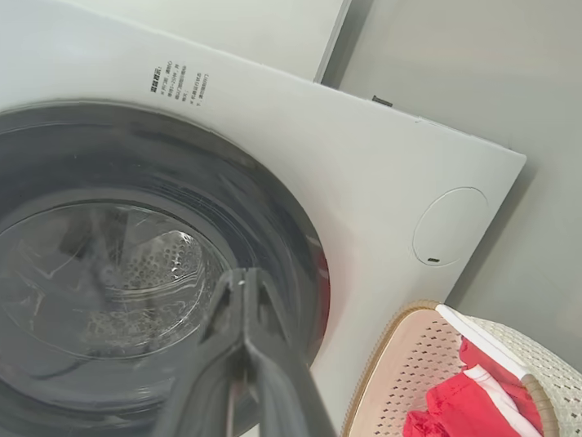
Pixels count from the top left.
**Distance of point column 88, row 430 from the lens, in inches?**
That's 19.3 in.

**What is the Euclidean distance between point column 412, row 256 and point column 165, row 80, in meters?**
Roughly 0.362 m in a straight line.

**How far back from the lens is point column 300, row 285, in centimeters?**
46.5 cm from the camera.

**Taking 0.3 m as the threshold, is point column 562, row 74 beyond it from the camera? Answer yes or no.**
Yes

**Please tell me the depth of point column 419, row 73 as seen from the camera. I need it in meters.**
Maybe 0.838 m.

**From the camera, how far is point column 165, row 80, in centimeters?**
Roughly 38.7 cm from the viewpoint.

